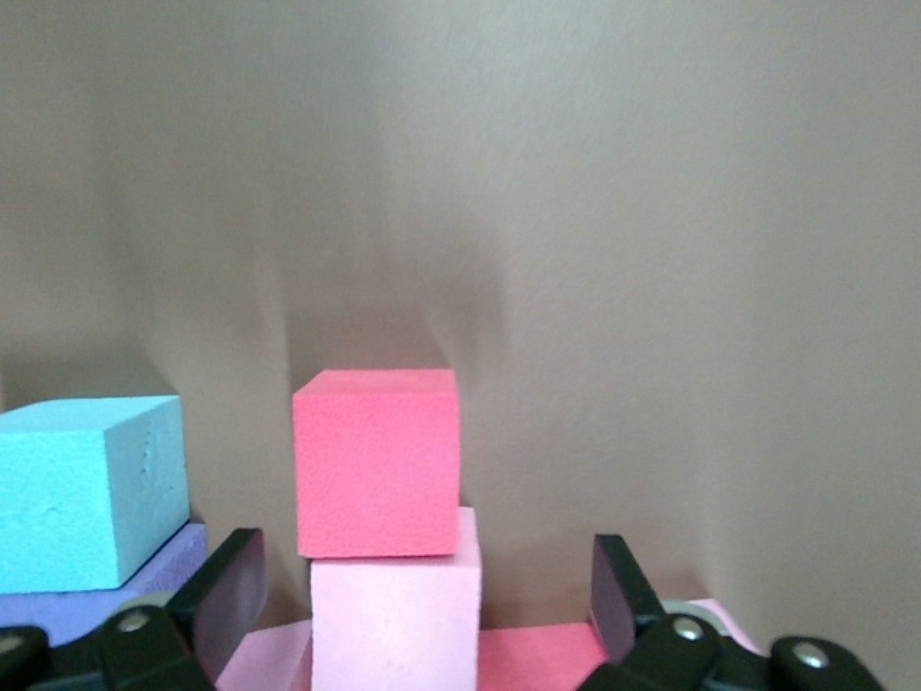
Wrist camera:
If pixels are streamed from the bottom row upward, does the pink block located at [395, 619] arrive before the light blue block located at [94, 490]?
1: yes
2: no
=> 1: yes
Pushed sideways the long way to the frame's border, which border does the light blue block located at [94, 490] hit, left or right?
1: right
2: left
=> 1: right
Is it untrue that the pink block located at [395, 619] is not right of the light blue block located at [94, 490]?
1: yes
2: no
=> 1: yes
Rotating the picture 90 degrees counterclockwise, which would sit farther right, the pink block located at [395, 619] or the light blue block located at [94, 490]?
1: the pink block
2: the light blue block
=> 1: the pink block
